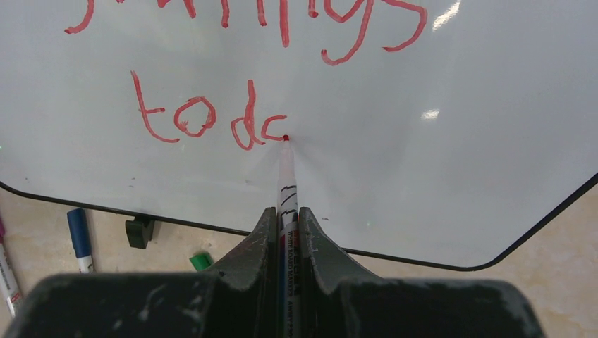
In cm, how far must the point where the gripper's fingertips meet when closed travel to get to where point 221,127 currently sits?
7.3

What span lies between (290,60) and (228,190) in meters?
0.109

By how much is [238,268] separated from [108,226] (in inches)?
9.89

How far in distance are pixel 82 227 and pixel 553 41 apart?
346 mm

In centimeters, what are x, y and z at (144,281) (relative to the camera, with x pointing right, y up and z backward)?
(-1.7, -1.2, -3.3)

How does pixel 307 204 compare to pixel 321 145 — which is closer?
pixel 321 145

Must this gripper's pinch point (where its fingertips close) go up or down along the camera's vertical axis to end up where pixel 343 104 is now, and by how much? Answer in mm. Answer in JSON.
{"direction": "up", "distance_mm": 58}

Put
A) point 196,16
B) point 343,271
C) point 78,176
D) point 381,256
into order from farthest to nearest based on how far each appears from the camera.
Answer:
point 381,256, point 78,176, point 196,16, point 343,271

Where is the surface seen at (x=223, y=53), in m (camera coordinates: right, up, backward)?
(-0.038, 0.060, -0.154)

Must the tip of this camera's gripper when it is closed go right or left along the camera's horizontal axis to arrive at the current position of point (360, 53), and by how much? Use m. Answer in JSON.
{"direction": "right", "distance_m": 0.034}

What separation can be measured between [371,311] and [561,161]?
22.0cm

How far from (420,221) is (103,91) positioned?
231mm

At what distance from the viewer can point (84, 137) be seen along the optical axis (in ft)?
0.647

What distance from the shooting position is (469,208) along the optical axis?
8.69 inches

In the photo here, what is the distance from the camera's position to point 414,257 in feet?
0.882

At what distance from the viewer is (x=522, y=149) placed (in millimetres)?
183

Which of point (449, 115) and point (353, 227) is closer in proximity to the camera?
point (449, 115)

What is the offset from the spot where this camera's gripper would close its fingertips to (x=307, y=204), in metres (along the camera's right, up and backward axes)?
(0.010, -0.004, -0.080)

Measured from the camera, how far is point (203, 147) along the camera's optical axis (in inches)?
7.76

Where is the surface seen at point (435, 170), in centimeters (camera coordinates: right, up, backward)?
(8.9, 0.0, -19.9)

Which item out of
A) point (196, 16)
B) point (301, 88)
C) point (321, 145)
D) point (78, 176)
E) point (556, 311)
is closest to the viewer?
point (196, 16)

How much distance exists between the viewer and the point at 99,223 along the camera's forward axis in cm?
26.9

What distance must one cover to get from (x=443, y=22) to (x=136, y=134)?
184 mm

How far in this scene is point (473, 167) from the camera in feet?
0.639

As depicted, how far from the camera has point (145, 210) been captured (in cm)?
24.6

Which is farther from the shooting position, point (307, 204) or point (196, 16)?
point (307, 204)

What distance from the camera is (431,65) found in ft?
0.498
